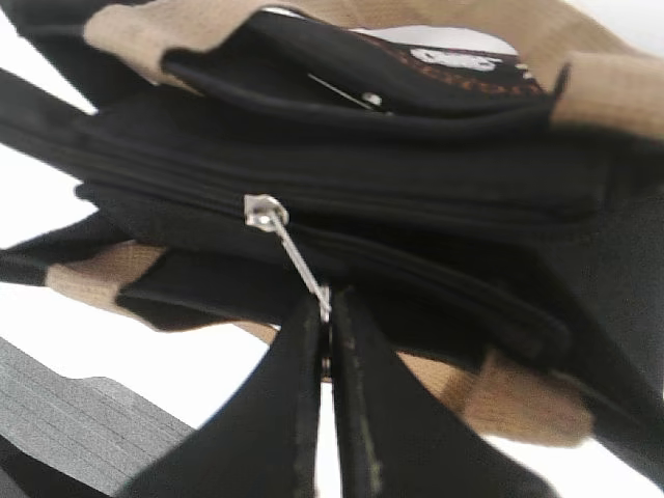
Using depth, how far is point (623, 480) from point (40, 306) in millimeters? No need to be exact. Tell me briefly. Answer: Best guess: 427 mm.
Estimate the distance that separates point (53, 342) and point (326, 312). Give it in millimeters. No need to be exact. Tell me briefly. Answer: My estimate is 397 mm.
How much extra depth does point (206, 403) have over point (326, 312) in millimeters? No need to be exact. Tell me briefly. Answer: Looks like 261 mm.
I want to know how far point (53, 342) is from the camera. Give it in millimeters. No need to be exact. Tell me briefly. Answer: The camera is 422 mm from point (53, 342).
